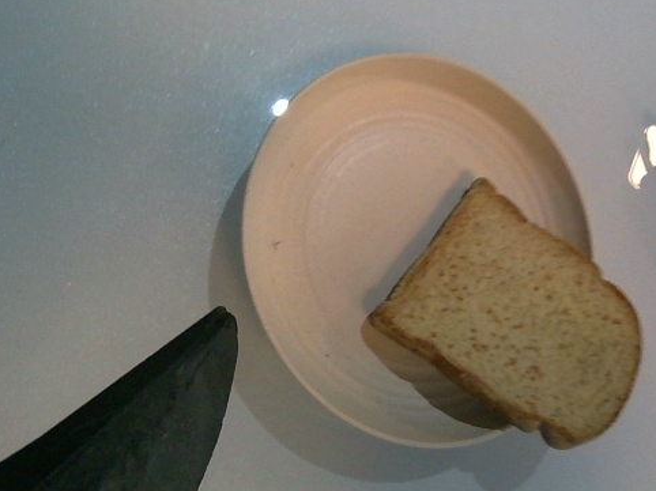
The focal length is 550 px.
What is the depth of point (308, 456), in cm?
27.4
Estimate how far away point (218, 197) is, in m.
0.29
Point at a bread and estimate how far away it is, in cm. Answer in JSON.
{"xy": [517, 318], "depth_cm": 30.4}
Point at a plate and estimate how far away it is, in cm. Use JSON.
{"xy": [342, 184], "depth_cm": 31.9}
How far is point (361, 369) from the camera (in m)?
0.29
